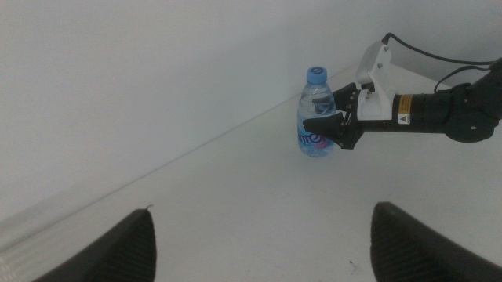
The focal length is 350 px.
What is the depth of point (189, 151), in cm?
70.8
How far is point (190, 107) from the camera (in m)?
0.66
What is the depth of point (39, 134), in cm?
52.1
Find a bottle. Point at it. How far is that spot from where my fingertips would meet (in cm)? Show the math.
Where the fingertips would meet: at (266, 228), depth ~ 11.9 cm
Bottle: at (316, 106), depth ~ 56.9 cm
Ahead = object depth - fingertip depth = 56.9 - 11.9 = 45.0 cm
Right of the fingertips ~ 9.5 cm
Down from the fingertips ~ -8.7 cm
Distance = sqrt(ahead**2 + right**2 + down**2) = sqrt(45.0**2 + 9.5**2 + (-8.7)**2) = 46.8 cm
